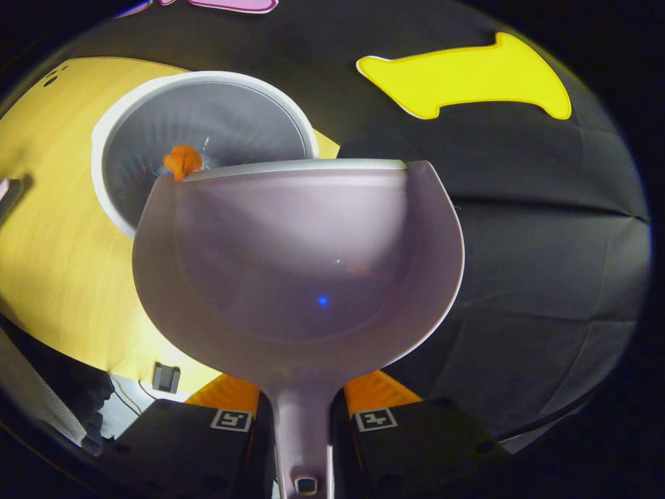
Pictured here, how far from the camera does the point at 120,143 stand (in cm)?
13.2

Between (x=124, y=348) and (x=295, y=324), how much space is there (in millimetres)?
423

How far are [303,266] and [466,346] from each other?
22.63 inches

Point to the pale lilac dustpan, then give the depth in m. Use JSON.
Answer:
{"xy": [300, 275], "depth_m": 0.161}

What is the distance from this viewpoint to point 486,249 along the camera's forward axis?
505 millimetres

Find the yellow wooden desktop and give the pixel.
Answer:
(44,231)

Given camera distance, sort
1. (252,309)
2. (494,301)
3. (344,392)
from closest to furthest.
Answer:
(344,392), (252,309), (494,301)

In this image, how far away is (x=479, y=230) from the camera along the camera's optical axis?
515 mm

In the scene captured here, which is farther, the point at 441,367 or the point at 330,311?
the point at 441,367

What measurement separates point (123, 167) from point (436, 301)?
0.295m

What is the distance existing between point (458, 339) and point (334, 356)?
0.547m

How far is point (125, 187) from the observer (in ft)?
0.492

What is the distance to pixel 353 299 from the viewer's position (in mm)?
159

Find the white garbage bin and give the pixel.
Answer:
(197,140)

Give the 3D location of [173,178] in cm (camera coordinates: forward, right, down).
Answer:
(14.1, -11.9, -6.4)

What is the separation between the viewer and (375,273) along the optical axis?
166mm

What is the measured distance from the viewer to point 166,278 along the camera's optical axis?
122 millimetres

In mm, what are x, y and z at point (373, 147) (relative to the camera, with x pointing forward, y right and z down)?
(448, 93, -243)

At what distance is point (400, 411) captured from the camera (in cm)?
6.6

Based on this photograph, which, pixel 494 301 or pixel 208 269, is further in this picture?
pixel 494 301
